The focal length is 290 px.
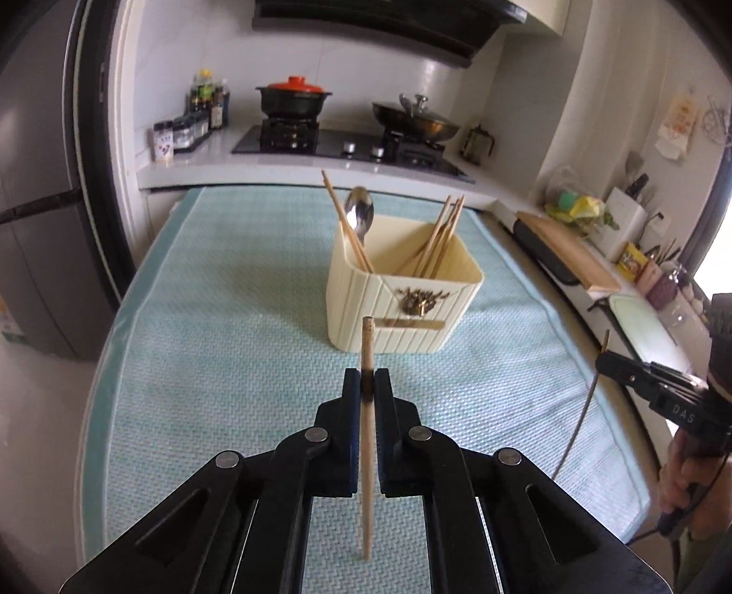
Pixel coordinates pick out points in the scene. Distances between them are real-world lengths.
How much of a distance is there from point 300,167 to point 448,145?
0.89m

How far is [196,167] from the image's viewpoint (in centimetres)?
55.7

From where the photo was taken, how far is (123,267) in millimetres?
602

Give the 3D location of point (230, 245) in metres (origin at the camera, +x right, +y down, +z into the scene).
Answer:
(-0.233, -0.090, 0.453)

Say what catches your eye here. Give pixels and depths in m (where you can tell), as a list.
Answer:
- pale wooden chopstick (366,442)
- steel spoon (360,211): 0.336 m
- gas stove (348,143)
- cream ribbed utensil holder (403,297): 0.292 m
- light-blue woven mat (202,321): 0.328 m

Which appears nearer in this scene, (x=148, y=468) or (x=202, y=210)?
(x=148, y=468)

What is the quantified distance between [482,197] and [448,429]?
0.71 m

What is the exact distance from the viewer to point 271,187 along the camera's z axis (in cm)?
63.9

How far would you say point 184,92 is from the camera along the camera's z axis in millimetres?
656

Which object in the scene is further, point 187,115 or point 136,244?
point 187,115

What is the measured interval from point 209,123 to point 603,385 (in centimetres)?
137.8

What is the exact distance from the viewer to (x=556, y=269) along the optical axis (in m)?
0.58

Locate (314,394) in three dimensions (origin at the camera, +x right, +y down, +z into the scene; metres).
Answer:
(-0.056, 0.106, 0.298)

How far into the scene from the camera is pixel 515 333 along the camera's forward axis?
1.461 ft

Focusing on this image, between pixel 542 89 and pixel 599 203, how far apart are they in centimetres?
48.5

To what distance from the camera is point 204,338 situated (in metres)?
0.31

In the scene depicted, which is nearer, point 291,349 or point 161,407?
point 161,407

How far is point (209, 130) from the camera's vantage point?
2.578ft
